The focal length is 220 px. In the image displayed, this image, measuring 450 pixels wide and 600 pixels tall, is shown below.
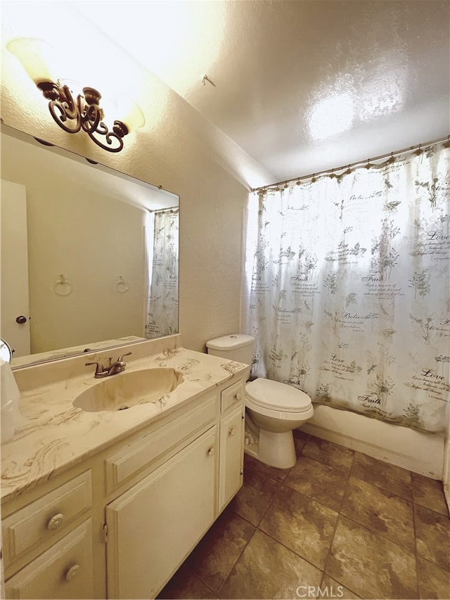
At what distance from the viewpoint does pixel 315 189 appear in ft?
5.77

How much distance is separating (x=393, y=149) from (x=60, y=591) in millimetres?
2776

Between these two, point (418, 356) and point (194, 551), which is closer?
point (194, 551)

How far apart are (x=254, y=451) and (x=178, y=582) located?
821mm

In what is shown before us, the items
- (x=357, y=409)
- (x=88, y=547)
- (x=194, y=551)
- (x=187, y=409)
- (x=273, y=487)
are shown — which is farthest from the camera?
(x=357, y=409)

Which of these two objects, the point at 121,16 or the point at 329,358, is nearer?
the point at 121,16

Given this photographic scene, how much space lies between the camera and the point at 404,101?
1.31 meters

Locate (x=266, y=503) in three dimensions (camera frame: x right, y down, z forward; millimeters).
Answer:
(232, 1149, 1265)

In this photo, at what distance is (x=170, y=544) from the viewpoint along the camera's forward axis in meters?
0.81

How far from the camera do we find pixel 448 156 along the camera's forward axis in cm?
131

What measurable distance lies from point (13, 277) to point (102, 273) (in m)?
0.32

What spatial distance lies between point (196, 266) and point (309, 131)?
1251 mm

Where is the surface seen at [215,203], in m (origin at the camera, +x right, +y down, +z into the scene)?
(-0.07, -0.71, 1.66)

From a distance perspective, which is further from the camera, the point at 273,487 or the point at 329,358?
the point at 329,358

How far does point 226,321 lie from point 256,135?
1.42 meters

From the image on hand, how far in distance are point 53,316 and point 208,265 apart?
972mm

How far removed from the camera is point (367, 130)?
60.8 inches

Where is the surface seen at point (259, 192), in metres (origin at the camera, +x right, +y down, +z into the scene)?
(0.31, -0.97, 2.01)

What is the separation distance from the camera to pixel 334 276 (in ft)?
5.55

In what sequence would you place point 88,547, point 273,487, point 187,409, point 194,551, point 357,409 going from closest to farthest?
1. point 88,547
2. point 187,409
3. point 194,551
4. point 273,487
5. point 357,409

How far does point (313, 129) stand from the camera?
1.56 metres

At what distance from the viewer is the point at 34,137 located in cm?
85

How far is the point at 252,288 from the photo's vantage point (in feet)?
6.77
